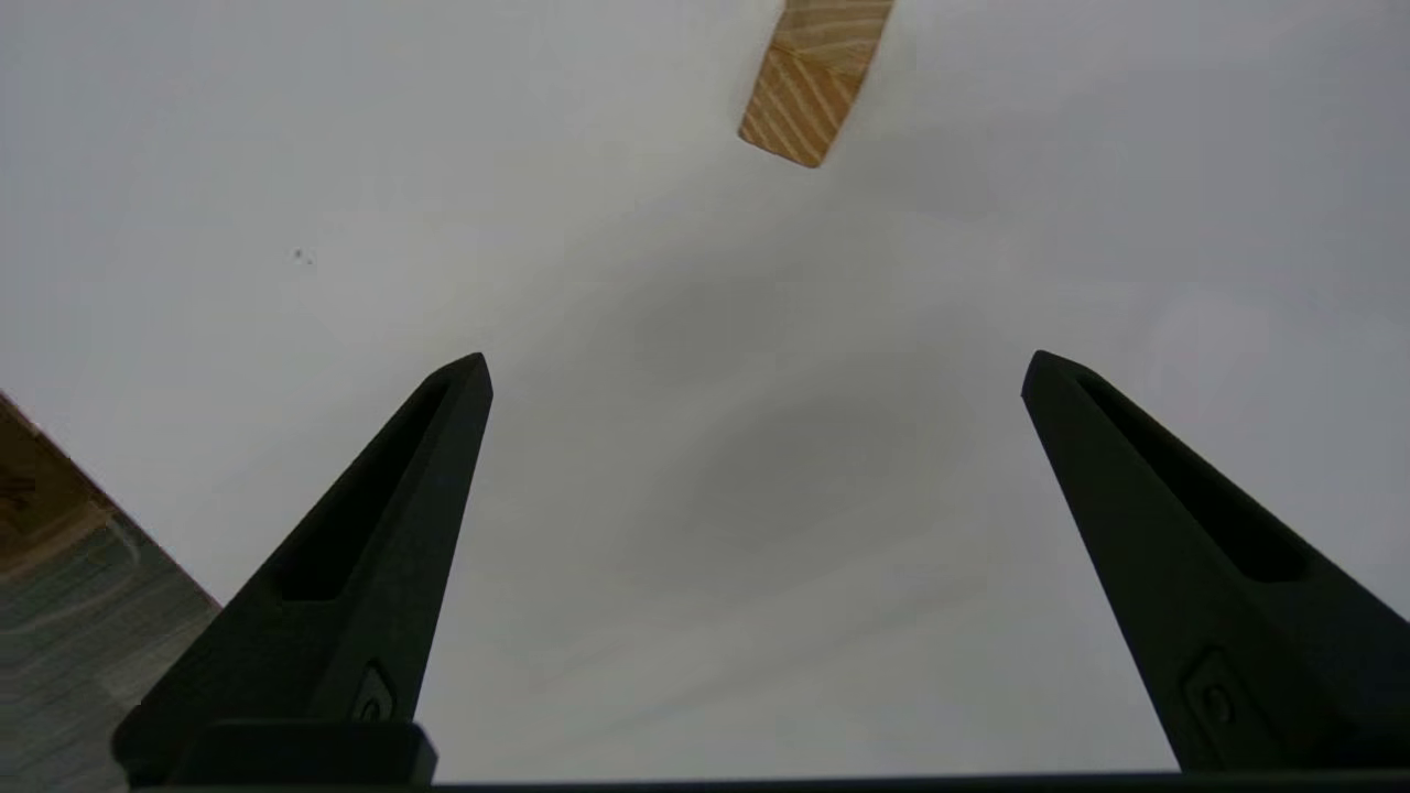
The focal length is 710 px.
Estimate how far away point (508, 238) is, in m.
0.218
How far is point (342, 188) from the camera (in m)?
0.217
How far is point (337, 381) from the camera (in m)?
0.244
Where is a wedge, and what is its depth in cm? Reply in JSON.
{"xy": [814, 78], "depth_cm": 17.4}
